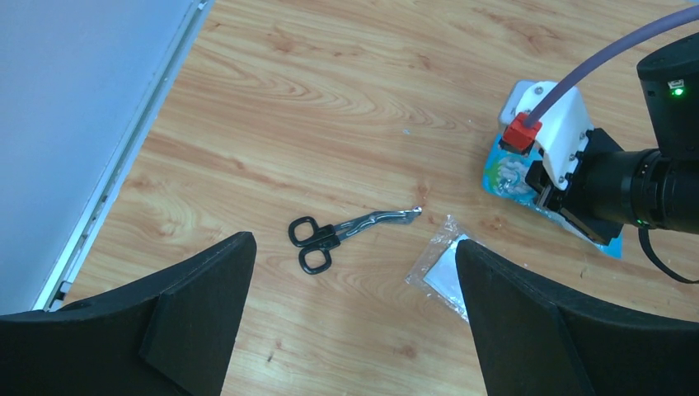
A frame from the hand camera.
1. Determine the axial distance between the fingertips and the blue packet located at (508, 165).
The blue packet located at (508, 165) is 19.2 cm ahead.
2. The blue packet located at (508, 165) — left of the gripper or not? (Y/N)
N.
